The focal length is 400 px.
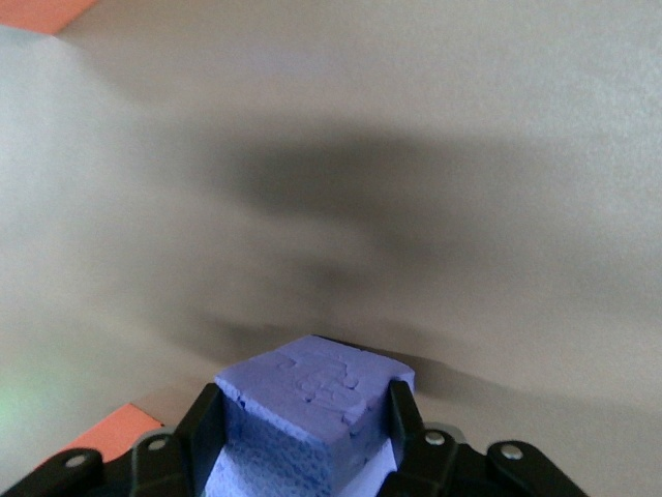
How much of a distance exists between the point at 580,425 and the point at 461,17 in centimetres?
15.8

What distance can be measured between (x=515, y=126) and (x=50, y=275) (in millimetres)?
294

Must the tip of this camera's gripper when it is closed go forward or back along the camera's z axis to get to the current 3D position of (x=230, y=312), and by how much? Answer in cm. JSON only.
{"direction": "forward", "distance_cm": 4.6}

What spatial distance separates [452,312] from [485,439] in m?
0.059

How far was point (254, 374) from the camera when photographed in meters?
0.149

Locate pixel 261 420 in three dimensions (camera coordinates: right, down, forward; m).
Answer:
(-0.023, 0.056, 0.130)

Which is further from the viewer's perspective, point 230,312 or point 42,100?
point 42,100

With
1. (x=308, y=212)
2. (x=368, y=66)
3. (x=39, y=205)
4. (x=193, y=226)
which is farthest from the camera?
(x=39, y=205)

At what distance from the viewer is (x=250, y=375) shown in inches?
5.83

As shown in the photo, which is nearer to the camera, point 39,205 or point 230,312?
point 230,312

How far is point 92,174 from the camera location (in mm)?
229

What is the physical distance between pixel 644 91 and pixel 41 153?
0.301 meters

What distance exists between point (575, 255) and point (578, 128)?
0.043 meters

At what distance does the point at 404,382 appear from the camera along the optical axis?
0.152 meters

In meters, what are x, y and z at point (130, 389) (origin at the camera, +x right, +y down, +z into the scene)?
(-0.134, 0.092, 0.263)

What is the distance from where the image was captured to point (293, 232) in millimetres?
185

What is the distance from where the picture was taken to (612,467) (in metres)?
0.152

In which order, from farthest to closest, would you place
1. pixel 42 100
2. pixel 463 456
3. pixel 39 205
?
pixel 39 205, pixel 42 100, pixel 463 456

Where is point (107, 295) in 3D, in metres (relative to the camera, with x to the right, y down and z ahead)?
(-0.142, 0.028, 0.249)

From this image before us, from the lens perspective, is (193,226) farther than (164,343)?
No

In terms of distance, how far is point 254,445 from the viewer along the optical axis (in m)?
0.133

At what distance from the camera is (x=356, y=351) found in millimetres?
178

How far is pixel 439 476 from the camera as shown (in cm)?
9.1

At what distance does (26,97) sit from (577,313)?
30.9 centimetres

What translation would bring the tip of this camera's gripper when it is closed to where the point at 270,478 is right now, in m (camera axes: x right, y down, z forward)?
(-0.010, 0.016, -0.033)

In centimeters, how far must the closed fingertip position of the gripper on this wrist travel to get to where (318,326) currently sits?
3.6

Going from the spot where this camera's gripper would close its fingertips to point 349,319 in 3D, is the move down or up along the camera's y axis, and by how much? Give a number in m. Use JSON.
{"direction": "up", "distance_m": 0.028}
